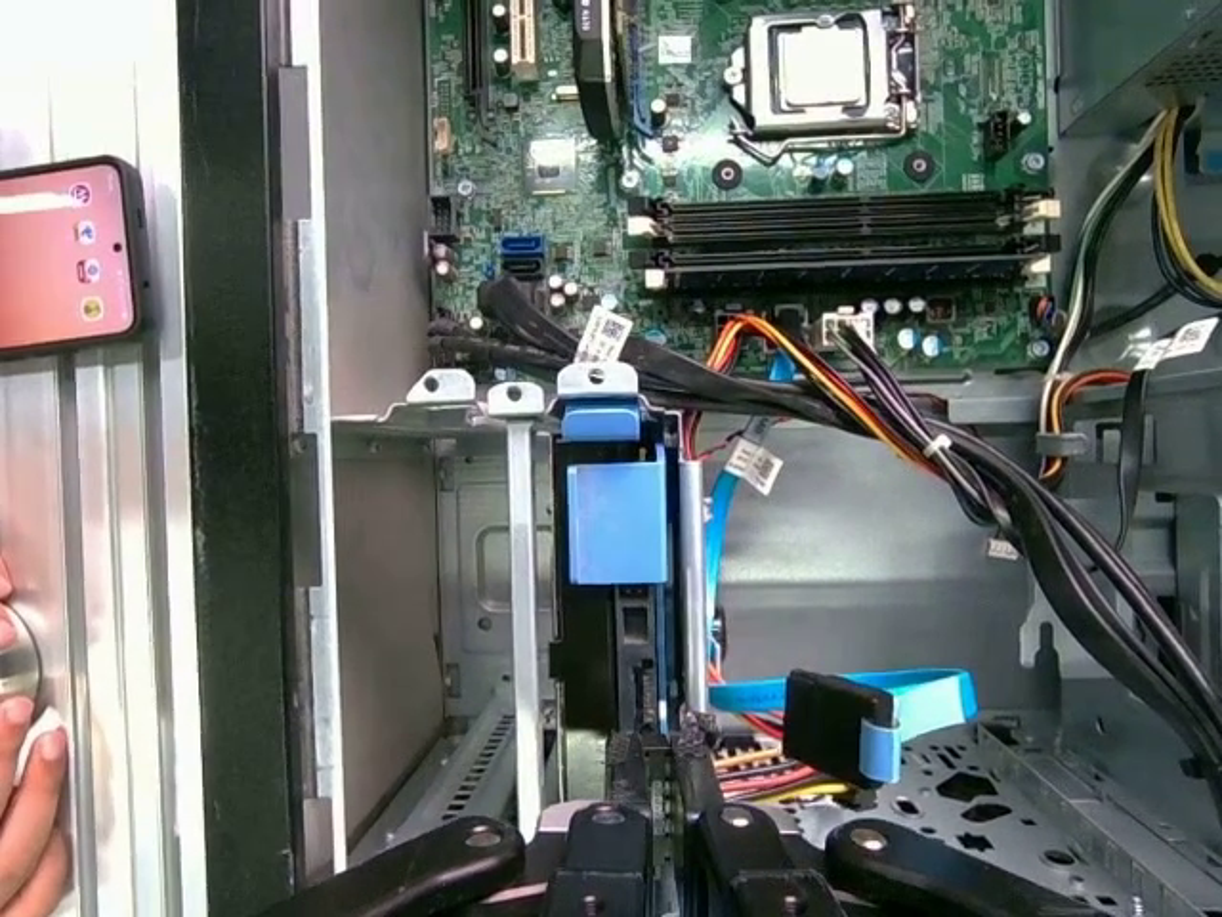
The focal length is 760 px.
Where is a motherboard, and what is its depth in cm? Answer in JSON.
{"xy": [676, 163], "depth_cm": 29.9}
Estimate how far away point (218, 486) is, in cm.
15.1
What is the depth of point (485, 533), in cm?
32.1
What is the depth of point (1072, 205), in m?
0.298
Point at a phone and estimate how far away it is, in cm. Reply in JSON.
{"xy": [73, 281], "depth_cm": 32.0}
